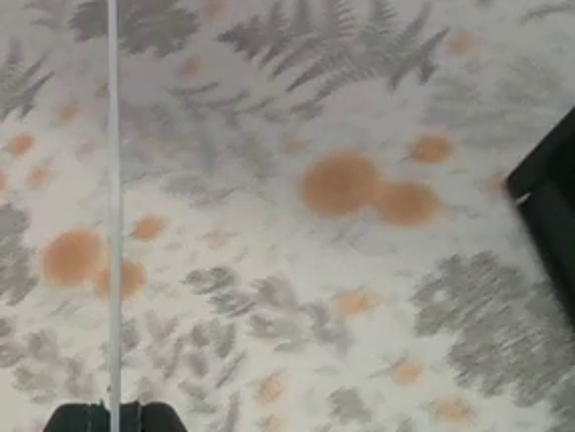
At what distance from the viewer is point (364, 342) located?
47.0 cm

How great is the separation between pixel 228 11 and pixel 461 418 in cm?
33.4

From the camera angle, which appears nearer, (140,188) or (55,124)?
(140,188)

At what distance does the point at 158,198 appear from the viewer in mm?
550

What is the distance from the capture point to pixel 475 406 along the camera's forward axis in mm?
440

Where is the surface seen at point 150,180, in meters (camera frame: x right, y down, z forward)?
(-0.090, -0.023, 0.560)

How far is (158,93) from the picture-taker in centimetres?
60.1

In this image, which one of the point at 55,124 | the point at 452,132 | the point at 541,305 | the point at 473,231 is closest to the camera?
the point at 541,305

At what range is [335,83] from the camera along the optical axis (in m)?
0.568

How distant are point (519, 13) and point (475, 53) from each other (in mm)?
39

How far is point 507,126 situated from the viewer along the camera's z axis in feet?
1.712

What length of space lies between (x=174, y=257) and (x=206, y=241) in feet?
0.071

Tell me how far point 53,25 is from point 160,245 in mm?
248

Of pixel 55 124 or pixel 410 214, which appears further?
pixel 55 124

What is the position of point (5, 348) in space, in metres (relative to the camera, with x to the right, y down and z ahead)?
(-0.172, 0.082, 0.515)

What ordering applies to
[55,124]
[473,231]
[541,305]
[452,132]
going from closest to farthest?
1. [541,305]
2. [473,231]
3. [452,132]
4. [55,124]

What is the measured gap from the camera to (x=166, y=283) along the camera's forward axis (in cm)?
51.5

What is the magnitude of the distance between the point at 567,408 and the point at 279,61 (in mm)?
279

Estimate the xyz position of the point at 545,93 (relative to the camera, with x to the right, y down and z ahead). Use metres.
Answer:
(0.143, -0.071, 0.528)

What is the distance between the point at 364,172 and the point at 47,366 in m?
0.218

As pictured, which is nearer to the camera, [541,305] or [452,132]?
[541,305]

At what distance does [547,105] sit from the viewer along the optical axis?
1.715 ft

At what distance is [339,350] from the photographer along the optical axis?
470 millimetres
